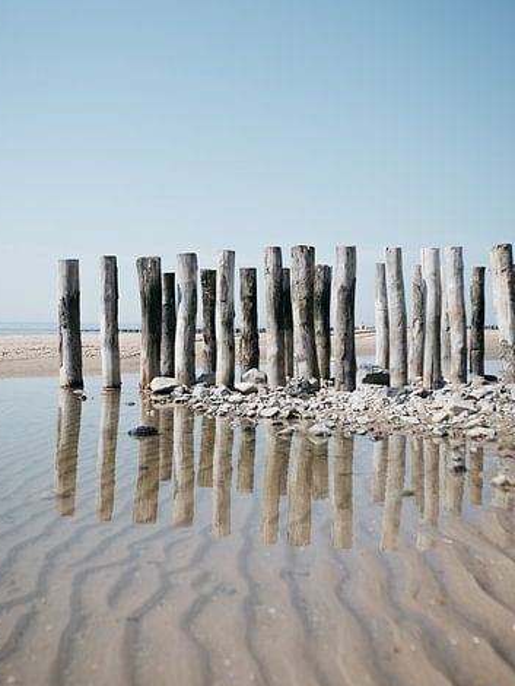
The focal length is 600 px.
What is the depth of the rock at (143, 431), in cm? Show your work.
Edges: (127, 432), (158, 430)
Physical size ~ 37.0 cm
Apparent size = sqrt((158 - 127)**2 + (432 - 430)**2) = 31 px
Distance = focal length * physical size / apparent size = 600 * 37.0 / 31 = 716.1 cm
